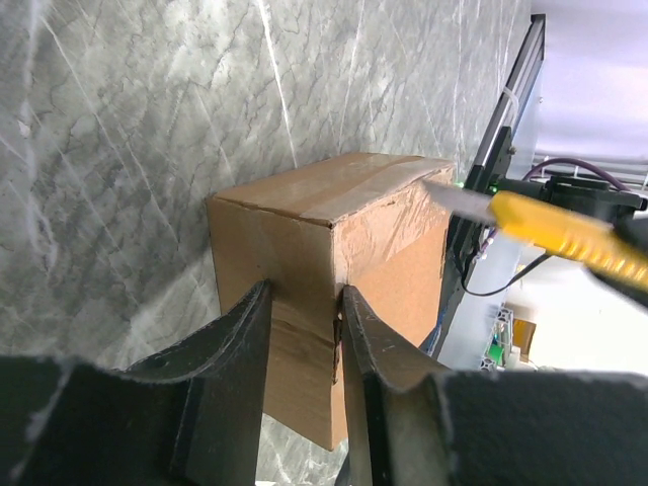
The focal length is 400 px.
Suppose a half-photo thumbnail must include the blade. Which half, left or right, should it show?
right
Suppose two copies of the blade slid sideways at the same speed in opposite directions. Which way, right or left, is the one that exits the photo first going?
right
